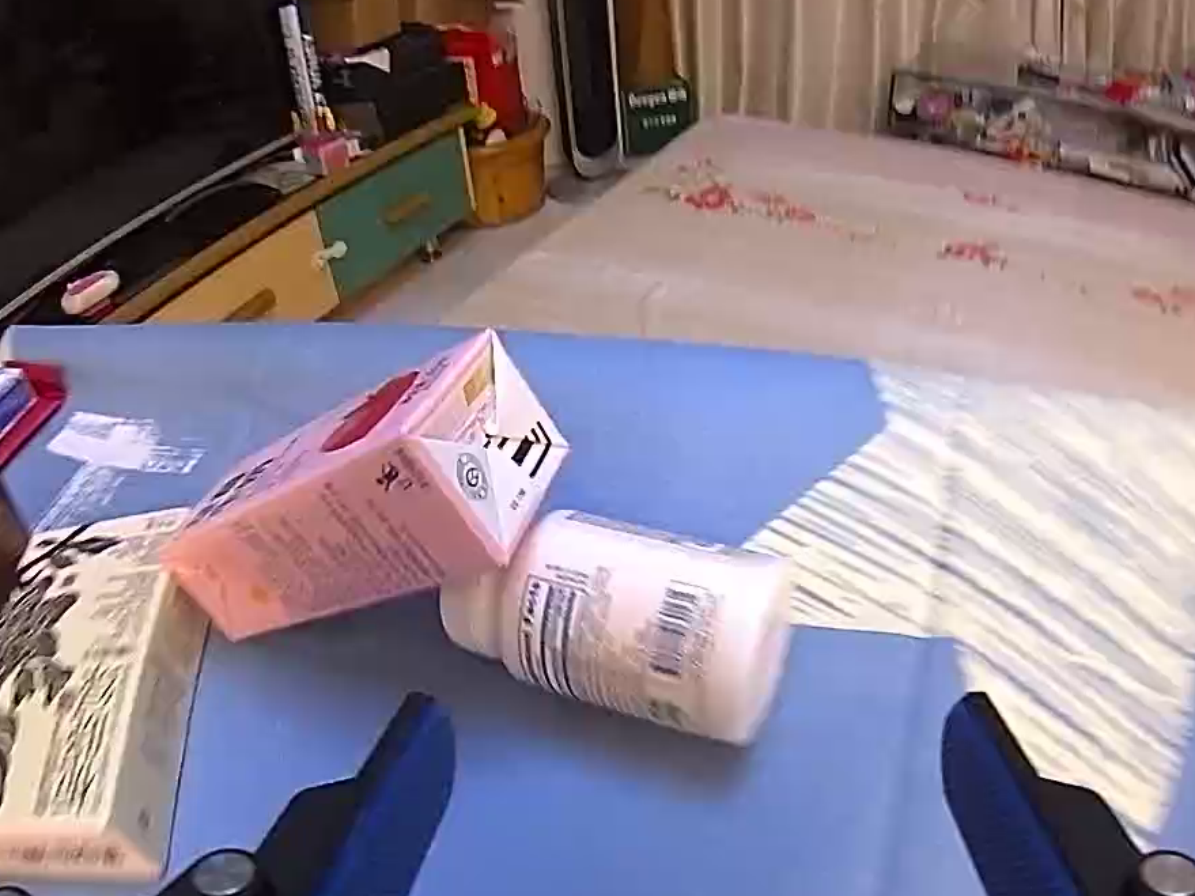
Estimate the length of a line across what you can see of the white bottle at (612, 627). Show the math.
Actual size: about 4.5 cm
Edge pixels: (596, 705), (634, 526)
Apparent size = sqrt((634 - 596)^2 + (705 - 526)^2) = 183 px
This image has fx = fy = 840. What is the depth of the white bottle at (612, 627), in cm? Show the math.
Distance from the camera = focal length * actual size / apparent size = 840 * 4.5 / 183 = 20.7 cm
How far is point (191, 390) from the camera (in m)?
0.331
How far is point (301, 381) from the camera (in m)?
0.318
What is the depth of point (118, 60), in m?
1.242
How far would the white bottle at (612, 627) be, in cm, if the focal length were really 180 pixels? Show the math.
Distance from the camera = focal length * actual size / apparent size = 180 * 4.5 / 183 = 4.4 cm
